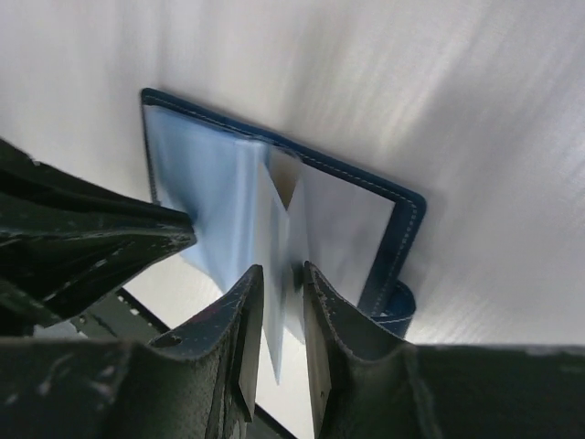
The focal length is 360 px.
Relative to the camera, the surface at <306, 122> sits at a depth of 15 cm.
Of the surface at <497, 294> and the surface at <196, 131>, the one nearer the lens is the surface at <497, 294>.
Of the pair the surface at <280, 219> and the surface at <332, 324>, the one farther out is the surface at <280, 219>.
The surface at <504, 236> has a depth from the camera of 13 cm.
Along the camera's viewing axis, the surface at <292, 23> is 14 cm out.
distance from the surface at <196, 131> to the surface at <332, 324> is roughly 13 cm
The actual distance between the surface at <292, 23> and the surface at <504, 236> is close to 11 cm.
